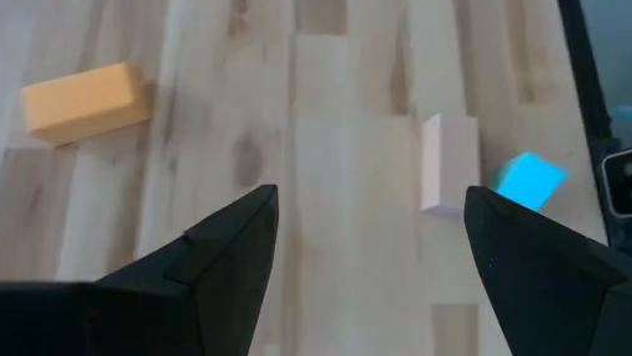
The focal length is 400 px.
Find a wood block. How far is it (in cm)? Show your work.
Pixel: (84, 103)
Opposite edges: (77, 75), (92, 134)
Size in the image = sqrt((92 - 77)^2 + (134 - 75)^2) = 61 px
True size ≈ 3.7 cm
Depth = focal length * true size / size in the image = 400 * 3.7 / 61 = 24.3 cm
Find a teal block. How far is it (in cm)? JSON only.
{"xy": [531, 180], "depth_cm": 25.3}
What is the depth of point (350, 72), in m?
0.294
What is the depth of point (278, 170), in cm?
26.7
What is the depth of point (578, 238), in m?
0.076
